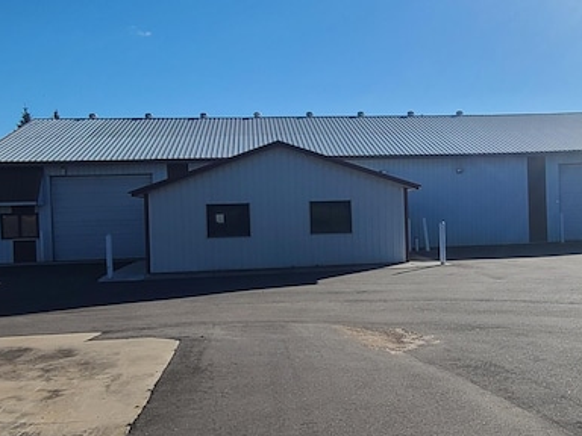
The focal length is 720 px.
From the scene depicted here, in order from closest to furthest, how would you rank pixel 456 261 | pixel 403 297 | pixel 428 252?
pixel 403 297 → pixel 456 261 → pixel 428 252

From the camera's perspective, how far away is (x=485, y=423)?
5956 millimetres

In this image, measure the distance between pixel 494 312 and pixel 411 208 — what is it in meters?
19.2

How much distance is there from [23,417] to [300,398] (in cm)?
265

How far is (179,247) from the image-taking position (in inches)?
941

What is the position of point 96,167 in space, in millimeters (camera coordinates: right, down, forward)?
(-8099, -2115, 30788)

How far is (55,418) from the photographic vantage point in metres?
6.96

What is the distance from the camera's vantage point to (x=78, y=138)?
3419cm

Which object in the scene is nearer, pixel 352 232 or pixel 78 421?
pixel 78 421

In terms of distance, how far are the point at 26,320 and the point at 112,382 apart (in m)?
6.81

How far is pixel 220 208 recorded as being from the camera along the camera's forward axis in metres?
24.0

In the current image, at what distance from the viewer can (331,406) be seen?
6739mm

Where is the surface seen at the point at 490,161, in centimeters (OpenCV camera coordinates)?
(899, -257, 3172)

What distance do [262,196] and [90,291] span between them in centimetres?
707

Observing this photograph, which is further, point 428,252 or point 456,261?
point 428,252

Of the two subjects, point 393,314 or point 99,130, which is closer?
point 393,314

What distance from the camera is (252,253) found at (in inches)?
951

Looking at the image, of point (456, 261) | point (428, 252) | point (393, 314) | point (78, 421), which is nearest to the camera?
point (78, 421)

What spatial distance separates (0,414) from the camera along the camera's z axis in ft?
23.6

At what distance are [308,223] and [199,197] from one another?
3.71 metres

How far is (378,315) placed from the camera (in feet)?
42.0

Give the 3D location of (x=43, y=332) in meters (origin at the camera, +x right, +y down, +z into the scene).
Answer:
(-4.22, 1.96, 12.63)

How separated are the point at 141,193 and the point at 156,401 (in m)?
17.2
